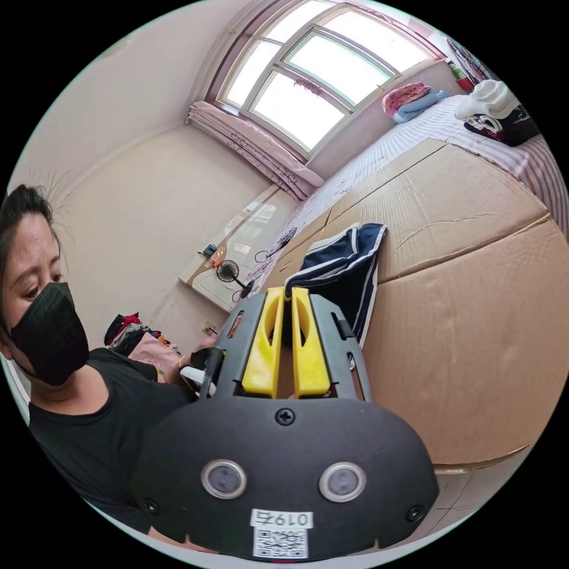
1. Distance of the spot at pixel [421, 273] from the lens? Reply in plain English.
Estimated at 0.28 m.
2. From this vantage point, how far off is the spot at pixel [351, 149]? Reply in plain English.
The spot at pixel [351, 149] sits about 2.23 m away.
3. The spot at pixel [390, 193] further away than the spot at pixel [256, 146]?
nope
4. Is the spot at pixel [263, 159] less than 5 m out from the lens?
yep
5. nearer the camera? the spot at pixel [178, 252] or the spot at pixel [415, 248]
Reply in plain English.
The spot at pixel [415, 248] is closest.
